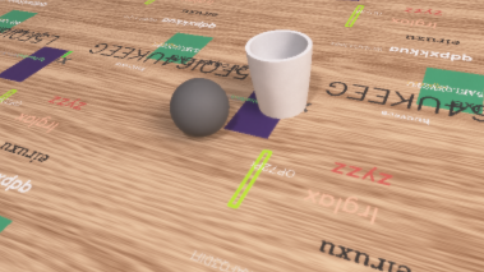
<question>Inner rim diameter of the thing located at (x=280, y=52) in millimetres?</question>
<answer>42</answer>
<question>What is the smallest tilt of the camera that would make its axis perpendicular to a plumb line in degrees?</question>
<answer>39</answer>
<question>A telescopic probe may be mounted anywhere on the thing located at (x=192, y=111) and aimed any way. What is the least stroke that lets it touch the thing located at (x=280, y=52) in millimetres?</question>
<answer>22</answer>
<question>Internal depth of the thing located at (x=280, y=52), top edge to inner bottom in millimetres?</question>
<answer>44</answer>
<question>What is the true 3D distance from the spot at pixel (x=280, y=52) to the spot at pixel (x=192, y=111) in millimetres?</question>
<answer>90</answer>
